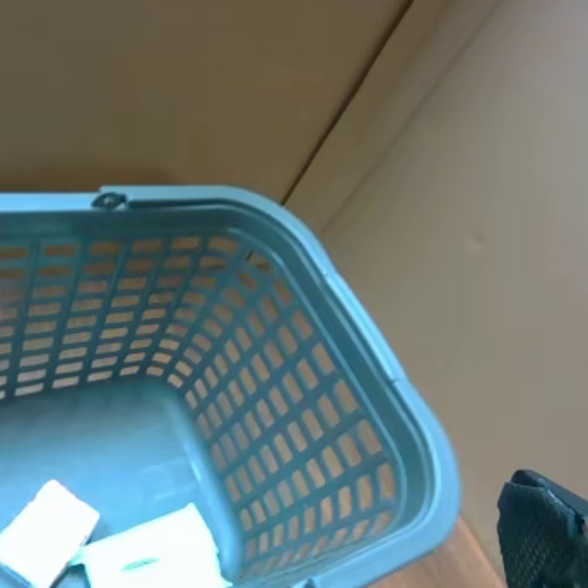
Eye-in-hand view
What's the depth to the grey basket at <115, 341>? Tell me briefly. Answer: Approximately 52.5 centimeters.
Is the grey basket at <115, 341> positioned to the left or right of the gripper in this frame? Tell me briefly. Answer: Left, no doubt.
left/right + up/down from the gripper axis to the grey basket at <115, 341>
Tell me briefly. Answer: You'd move 9.7 centimeters left and 18.6 centimeters down.
